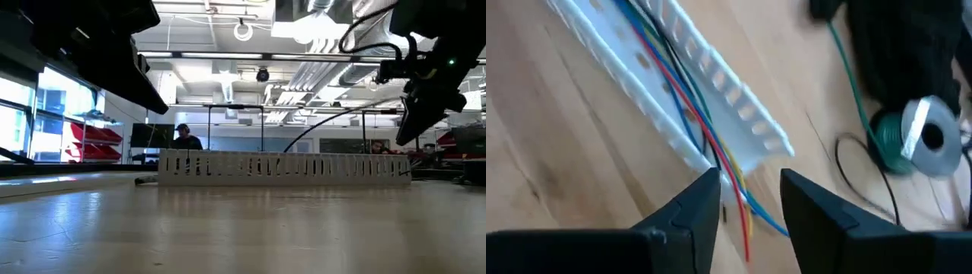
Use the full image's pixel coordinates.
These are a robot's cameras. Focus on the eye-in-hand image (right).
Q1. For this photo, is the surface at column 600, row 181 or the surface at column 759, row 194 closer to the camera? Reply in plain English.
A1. Looking at the surface at column 600, row 181 and the surface at column 759, row 194, what sits nearer the lens is the surface at column 600, row 181.

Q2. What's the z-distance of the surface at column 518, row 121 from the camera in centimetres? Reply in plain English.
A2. The surface at column 518, row 121 is at a depth of 14.9 cm.

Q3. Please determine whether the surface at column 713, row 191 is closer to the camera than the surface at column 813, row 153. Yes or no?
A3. Yes

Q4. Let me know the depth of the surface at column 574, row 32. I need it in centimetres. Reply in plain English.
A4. The range from the camera to the surface at column 574, row 32 is 16.4 cm.

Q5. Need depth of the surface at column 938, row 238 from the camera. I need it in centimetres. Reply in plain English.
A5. The surface at column 938, row 238 lies at roughly 3.5 cm from the camera.

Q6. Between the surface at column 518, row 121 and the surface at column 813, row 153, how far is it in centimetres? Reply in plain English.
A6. The 3D distance between the surface at column 813, row 153 and the surface at column 518, row 121 comes to 21.4 cm.

